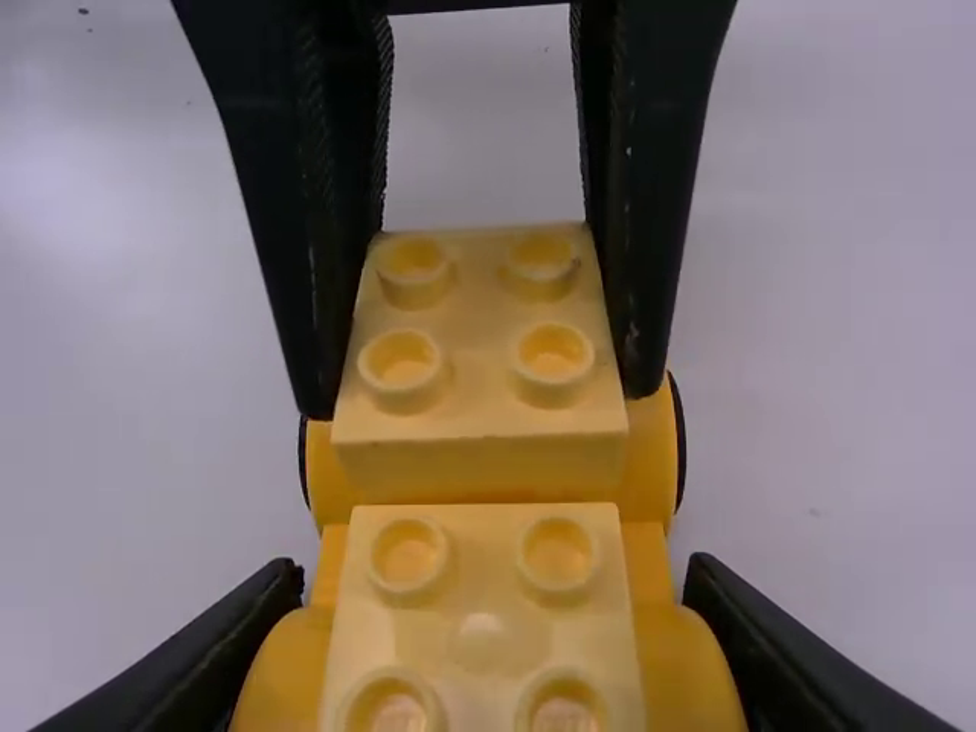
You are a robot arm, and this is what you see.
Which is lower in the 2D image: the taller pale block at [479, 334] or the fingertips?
The fingertips
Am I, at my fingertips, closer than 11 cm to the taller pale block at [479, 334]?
Yes
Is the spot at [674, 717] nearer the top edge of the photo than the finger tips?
No
